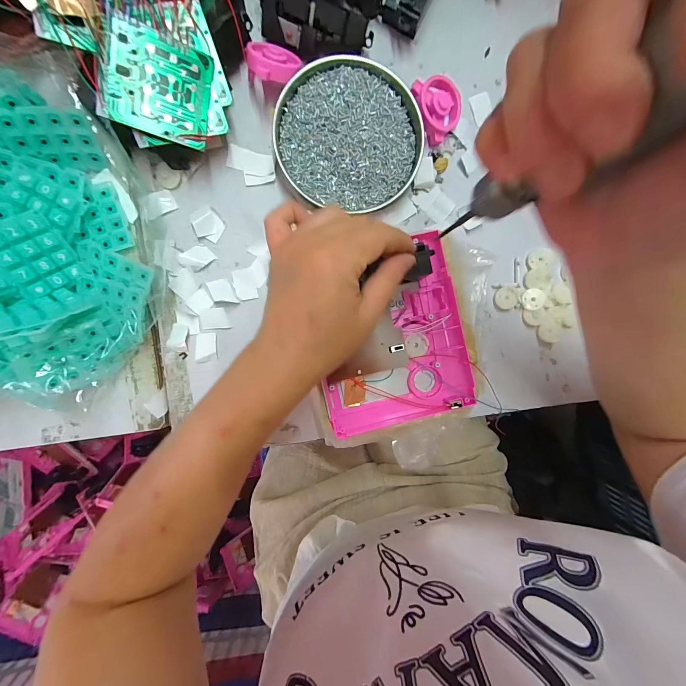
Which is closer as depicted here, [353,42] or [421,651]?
[421,651]

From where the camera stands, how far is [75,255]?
261 mm

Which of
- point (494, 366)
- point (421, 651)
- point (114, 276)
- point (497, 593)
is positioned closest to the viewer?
point (421, 651)

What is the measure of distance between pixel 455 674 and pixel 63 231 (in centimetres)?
39.9

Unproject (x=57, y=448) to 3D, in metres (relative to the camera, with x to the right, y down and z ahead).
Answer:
(-0.664, 0.245, 0.701)

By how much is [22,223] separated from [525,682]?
422mm

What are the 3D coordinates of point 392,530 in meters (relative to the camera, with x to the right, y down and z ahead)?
(0.041, 0.154, 0.249)

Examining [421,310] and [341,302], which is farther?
[421,310]

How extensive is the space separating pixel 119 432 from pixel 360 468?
0.909ft

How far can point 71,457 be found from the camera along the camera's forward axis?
0.718 meters

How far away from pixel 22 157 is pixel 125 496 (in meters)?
0.277

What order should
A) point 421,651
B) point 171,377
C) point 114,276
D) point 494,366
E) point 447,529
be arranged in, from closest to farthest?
point 421,651 < point 447,529 < point 114,276 < point 171,377 < point 494,366

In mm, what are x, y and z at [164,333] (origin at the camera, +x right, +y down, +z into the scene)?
(-175, -10, 297)

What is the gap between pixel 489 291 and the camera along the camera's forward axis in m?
0.320

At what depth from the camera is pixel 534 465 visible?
0.729 m

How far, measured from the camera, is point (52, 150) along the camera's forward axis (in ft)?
0.819

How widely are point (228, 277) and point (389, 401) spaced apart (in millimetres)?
197

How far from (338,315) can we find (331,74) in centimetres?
25.3

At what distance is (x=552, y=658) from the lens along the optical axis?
142mm

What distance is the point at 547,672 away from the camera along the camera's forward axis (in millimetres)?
136

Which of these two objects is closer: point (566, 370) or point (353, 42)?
point (353, 42)

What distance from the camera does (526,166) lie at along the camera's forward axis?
0.343 ft

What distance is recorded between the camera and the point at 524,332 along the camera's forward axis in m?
0.330
